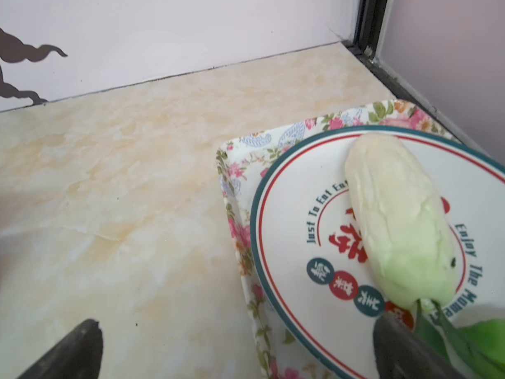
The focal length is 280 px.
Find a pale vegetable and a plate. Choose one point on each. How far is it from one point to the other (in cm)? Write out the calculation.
Pale vegetable: at (400, 229), depth ≈ 17.3 cm
Plate: at (280, 181), depth ≈ 24.3 cm
Gap in the image plane ≈ 7.0 cm
Depth gap = 24.3 - 17.3 = 7.0 cm
Straight-line distance = √(gap in the image plane² + depth gap²) = √(7.0² + 7.0²) = 9.9 cm
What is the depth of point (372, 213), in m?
0.186
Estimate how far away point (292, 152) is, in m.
0.259
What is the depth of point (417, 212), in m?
0.176
